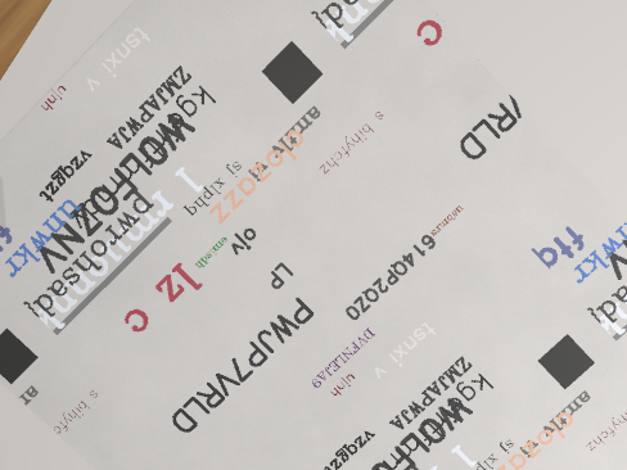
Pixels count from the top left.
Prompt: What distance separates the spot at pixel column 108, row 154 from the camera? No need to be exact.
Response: 228mm

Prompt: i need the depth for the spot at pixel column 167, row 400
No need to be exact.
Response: 240mm

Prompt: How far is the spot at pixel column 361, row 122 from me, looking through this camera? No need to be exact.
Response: 230mm

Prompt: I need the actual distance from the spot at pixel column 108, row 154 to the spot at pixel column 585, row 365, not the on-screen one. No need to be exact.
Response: 195mm

